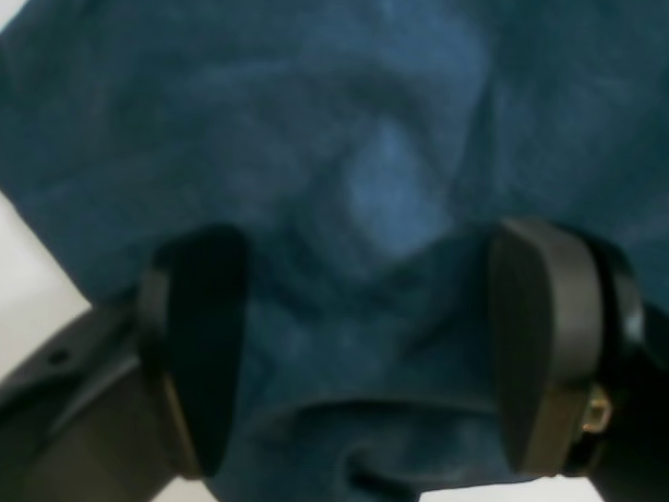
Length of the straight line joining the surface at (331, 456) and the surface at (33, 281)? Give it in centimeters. About 9.4 cm
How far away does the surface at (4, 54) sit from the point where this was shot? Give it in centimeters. About 14.1 cm
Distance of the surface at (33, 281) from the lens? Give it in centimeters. About 16.4 cm
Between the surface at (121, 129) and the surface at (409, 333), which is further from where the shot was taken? The surface at (121, 129)
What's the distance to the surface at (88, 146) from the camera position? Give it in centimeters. About 14.3 cm
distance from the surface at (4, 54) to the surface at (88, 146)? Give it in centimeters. About 2.6 cm
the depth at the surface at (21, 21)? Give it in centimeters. About 13.7 cm
